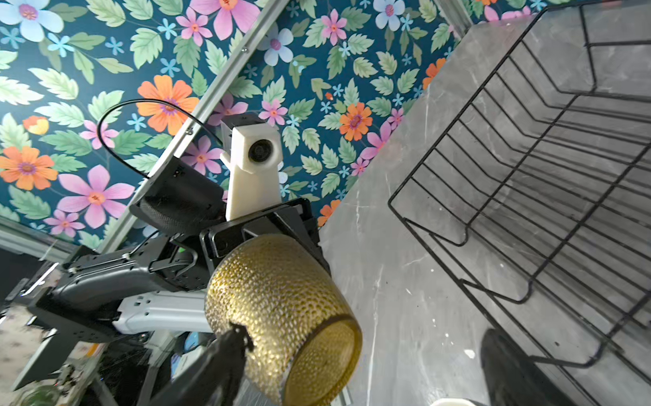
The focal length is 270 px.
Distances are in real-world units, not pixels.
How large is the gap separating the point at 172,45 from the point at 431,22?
0.637 m

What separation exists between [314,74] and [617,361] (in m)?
0.706

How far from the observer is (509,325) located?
0.297 meters

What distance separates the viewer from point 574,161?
308 millimetres

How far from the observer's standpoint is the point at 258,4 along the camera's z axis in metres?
0.600

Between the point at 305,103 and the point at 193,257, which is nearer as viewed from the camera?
the point at 193,257

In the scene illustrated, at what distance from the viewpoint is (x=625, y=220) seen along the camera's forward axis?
24.5 cm

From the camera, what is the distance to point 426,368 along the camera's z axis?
355mm

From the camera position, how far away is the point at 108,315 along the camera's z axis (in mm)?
461

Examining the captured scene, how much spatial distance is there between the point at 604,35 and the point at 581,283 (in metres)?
0.373

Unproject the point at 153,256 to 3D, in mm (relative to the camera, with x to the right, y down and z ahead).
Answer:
(-211, 61, 368)

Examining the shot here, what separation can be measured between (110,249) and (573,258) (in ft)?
2.957

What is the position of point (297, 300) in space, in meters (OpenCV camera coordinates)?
(-0.013, 0.045, 0.139)

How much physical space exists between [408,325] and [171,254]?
0.341 metres

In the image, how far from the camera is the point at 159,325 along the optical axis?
480mm

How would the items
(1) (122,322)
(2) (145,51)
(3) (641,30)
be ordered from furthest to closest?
(2) (145,51) > (1) (122,322) > (3) (641,30)

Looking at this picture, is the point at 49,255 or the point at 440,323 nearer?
the point at 440,323

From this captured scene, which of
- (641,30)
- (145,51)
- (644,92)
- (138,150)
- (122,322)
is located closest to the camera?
(644,92)

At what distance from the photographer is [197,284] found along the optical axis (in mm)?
347

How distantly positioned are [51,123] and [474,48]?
3.049 feet

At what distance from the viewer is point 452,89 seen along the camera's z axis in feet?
1.913

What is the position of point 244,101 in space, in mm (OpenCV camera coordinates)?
(-192, -236, 673)

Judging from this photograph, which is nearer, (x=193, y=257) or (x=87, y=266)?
(x=193, y=257)
